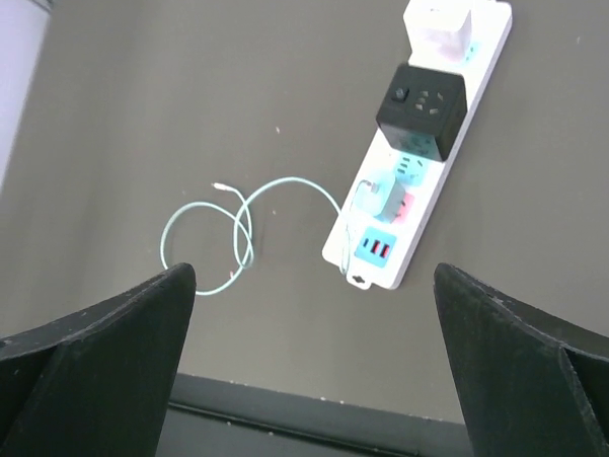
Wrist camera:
Is the black cube adapter near (421, 108) left or right of the gripper, and by how much? [inches] Roughly is fine. Don't use digits.
Answer:
Right by three inches
Is the teal plug near (385, 194) left or right of the gripper, and by how much? [inches] Roughly is fine. Don't use digits.
Answer:
Right by two inches
Is the white adapter near (437, 25) left or right of the gripper, and by how much? [inches] Roughly is fine. Don't use digits.
Answer:
Right by four inches
Is the white power strip near (478, 67) left or right of the gripper, and by how much? [inches] Roughly is fine. Don't use digits.
Answer:
Right by six inches
How far does the camera sit from the white power strip near (478, 67)? [inches] Roughly is fine. Don't use digits.
Answer:
Fifteen inches
